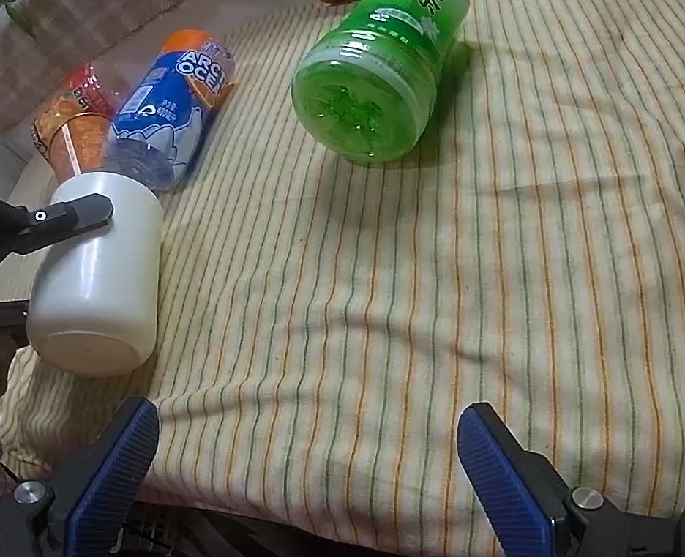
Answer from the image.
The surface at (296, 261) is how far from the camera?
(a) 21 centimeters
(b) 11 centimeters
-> a
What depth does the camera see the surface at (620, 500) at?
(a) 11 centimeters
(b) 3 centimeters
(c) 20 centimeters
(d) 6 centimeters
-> a
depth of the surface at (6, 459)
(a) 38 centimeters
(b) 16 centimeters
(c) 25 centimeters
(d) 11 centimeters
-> c
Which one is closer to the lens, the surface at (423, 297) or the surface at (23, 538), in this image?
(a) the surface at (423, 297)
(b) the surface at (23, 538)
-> b
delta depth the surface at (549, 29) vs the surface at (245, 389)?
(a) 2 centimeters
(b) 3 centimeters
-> b
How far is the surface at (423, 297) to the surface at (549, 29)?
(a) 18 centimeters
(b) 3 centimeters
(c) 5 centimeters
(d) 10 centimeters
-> a
